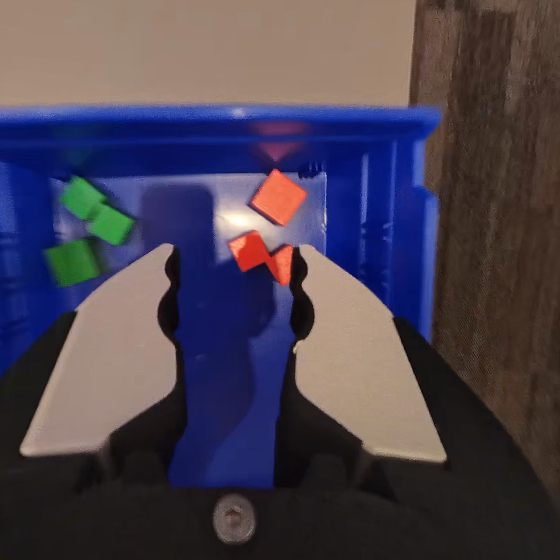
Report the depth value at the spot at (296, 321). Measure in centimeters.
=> The spot at (296, 321) sits 10.8cm from the camera.
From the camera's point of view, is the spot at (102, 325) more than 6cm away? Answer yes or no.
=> yes
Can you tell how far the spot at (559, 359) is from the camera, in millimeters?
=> From where the picture was taken, the spot at (559, 359) is about 1240mm away.
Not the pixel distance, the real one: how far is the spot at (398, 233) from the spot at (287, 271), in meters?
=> As the crow flies, the spot at (398, 233) to the spot at (287, 271) is 0.079m.
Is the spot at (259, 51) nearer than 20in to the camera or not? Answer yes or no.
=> yes
